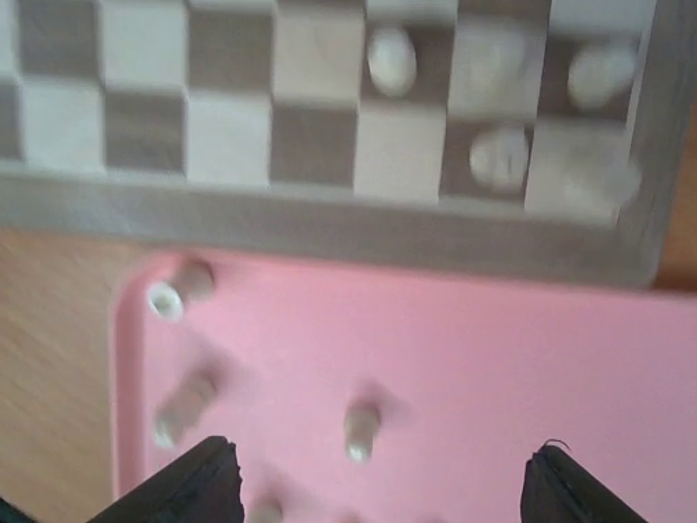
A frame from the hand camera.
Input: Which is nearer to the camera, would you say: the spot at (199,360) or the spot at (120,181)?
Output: the spot at (120,181)
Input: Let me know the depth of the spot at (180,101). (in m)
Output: ~0.196 m
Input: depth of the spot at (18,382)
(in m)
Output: ~0.252 m
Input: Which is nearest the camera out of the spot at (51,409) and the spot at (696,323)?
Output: the spot at (696,323)
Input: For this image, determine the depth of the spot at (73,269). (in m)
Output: ~0.239 m
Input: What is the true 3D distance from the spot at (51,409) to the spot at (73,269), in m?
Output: ~0.068 m
